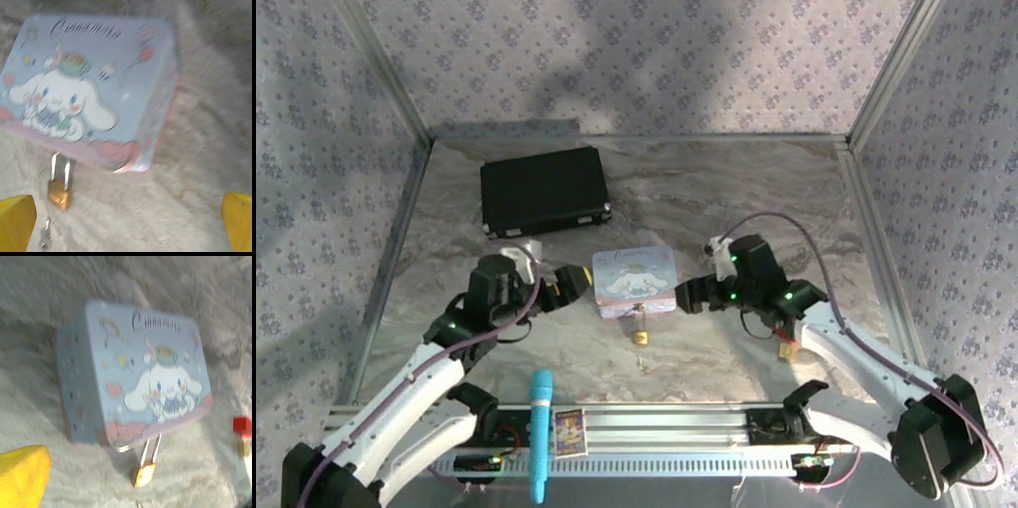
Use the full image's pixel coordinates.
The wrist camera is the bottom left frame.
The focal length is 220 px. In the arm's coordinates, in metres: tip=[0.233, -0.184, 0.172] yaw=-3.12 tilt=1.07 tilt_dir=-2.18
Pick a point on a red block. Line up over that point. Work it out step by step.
Red block: pixel (246, 427)
Where the gripper would land: (30, 453)
Error right in the image ≈ 0.408 m
Error up in the image ≈ 0.049 m
Image right, in the arm's axes = (cos(yaw), sin(yaw)) = (cos(-3.12), sin(-3.12)) = (-1.000, -0.022)
Image up, in the arm's axes = (-sin(yaw), cos(yaw)) = (0.022, -1.000)
Move = error right × image right + error up × image up = 0.408 × (-1.000, -0.022) + 0.049 × (0.022, -1.000) = (-0.407, -0.058) m
New position = tip + move = (0.233, -0.184) + (-0.407, -0.058) = (-0.174, -0.242) m
Length of the move = √((-0.407)² + (-0.058)²) = 0.411 m
Already lined up (within 0.02 m)? 0.411 ≥ 0.02, so no
